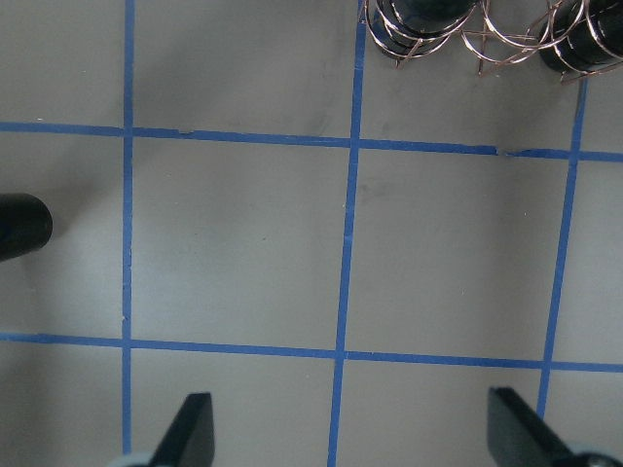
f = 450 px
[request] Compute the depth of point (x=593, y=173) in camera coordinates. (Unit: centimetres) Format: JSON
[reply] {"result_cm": 48.7}
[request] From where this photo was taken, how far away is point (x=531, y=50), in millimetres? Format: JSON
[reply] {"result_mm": 374}
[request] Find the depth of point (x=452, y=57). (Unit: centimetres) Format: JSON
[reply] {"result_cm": 47.1}
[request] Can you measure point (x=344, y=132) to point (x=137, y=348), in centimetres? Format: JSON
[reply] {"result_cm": 33.9}
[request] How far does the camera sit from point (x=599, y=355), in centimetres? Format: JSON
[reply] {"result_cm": 51.5}
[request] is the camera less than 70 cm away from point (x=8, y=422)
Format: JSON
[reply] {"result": true}
